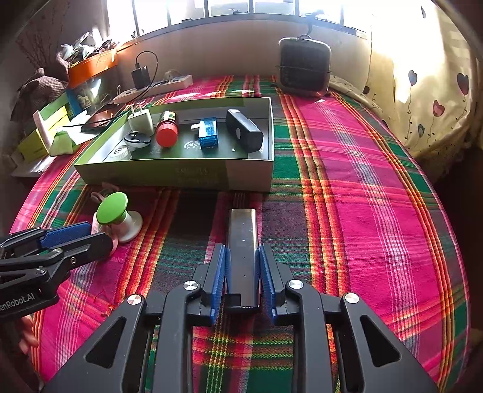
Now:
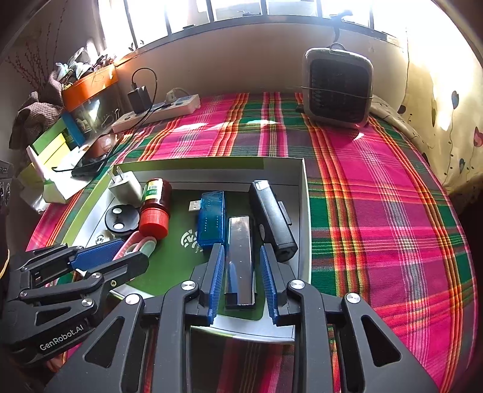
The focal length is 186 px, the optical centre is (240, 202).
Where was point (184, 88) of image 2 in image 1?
[179, 70]
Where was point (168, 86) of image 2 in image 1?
[166, 68]
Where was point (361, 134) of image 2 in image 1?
[322, 99]
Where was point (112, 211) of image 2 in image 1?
[129, 135]
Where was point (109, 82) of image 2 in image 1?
[111, 64]
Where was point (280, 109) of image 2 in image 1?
[258, 84]
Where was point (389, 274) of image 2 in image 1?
[341, 165]
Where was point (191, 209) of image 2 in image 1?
[193, 127]
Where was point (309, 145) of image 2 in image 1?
[278, 103]
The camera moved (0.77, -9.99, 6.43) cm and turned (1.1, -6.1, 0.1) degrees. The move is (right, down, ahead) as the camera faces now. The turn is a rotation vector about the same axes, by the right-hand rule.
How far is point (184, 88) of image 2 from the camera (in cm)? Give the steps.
In image 1: (179, 70)
Lens distortion: too large to triangulate
Depth by eye ≈ 46.4 cm
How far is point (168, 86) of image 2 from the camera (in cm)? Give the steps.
In image 1: (166, 68)
Lens distortion: too large to triangulate
Depth by eye ≈ 46.4 cm
